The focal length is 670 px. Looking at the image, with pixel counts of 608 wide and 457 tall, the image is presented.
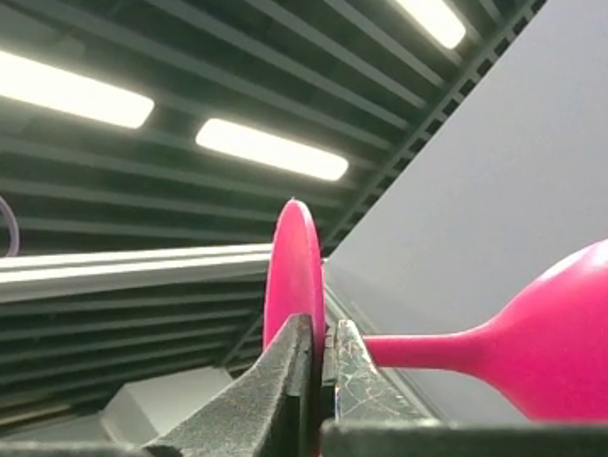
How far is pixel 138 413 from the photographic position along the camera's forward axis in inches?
148.91

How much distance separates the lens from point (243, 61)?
7.688 feet

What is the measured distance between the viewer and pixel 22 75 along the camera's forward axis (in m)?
1.767

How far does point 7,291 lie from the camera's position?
616 mm

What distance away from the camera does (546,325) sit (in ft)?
0.560

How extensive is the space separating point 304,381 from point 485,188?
82.0 cm

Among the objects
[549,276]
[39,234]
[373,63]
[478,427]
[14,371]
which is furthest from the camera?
[14,371]

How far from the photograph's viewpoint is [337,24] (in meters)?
2.502

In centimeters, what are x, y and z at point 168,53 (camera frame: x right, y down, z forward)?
(-40.2, -52.2, 203.7)

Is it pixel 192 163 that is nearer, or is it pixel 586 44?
pixel 586 44

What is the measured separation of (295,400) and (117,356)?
3785 millimetres

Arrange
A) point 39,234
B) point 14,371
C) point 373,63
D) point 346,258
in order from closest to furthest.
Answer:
point 346,258 < point 39,234 < point 373,63 < point 14,371

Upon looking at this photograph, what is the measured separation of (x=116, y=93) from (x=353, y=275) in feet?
4.151

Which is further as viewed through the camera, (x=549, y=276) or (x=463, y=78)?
(x=463, y=78)

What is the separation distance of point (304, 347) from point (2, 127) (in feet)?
6.564

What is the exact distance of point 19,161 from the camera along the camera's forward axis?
2.053 metres

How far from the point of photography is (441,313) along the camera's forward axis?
92.4 centimetres

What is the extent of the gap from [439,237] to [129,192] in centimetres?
174.2

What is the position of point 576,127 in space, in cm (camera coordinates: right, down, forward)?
(34.4, -12.7, 81.9)

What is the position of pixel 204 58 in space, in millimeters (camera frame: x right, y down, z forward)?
(-322, -552, 2211)

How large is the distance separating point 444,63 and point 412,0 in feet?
2.150

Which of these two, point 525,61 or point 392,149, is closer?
point 525,61

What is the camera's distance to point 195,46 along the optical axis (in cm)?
215.7
